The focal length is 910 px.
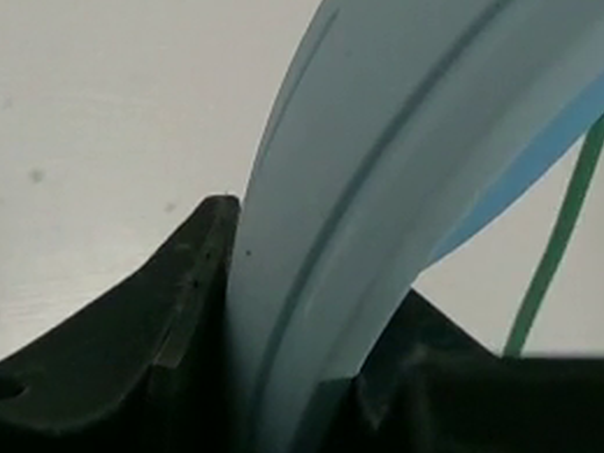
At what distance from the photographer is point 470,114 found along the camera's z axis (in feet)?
0.235

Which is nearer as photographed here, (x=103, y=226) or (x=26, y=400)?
(x=26, y=400)

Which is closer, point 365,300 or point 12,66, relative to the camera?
point 365,300

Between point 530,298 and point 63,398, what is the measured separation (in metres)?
0.710

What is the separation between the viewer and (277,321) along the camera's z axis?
0.283ft

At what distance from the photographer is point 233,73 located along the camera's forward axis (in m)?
0.624

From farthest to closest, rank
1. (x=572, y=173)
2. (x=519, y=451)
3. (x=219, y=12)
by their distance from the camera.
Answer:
(x=572, y=173), (x=219, y=12), (x=519, y=451)

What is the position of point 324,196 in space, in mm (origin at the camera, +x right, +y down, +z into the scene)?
(2, -3, 82)

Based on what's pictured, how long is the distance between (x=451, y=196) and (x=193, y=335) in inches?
1.26

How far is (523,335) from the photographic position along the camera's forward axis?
0.715 m

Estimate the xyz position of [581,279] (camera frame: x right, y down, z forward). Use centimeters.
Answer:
(24.5, 4.5, 80.0)

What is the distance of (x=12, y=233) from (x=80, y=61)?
116 mm

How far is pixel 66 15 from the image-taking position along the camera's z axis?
0.559 meters

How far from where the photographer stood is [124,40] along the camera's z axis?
580mm

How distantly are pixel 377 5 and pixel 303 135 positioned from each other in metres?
0.015

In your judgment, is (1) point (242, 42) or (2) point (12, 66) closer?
(2) point (12, 66)

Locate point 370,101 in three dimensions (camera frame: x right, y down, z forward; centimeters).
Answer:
(0.6, -1.1, 7.9)

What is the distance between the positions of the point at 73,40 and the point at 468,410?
1.839ft

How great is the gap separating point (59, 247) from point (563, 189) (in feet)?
1.510

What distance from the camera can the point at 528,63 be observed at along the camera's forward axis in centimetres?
6.9

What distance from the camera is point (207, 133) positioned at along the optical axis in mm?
607

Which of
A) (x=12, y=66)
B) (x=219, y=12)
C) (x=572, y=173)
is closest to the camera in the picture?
(x=12, y=66)

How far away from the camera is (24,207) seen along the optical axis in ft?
1.744
